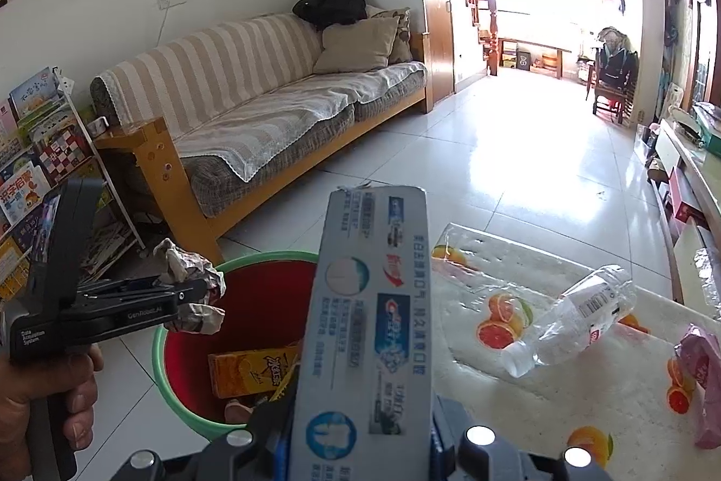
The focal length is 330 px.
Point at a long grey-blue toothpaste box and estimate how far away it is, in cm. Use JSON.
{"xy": [362, 384], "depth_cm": 8.8}
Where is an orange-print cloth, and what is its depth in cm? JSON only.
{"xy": [620, 420], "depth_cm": 23.2}
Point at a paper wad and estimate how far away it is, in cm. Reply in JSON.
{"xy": [199, 318], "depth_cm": 25.3}
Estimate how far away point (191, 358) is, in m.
0.376
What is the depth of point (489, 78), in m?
2.862
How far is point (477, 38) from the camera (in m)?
2.479
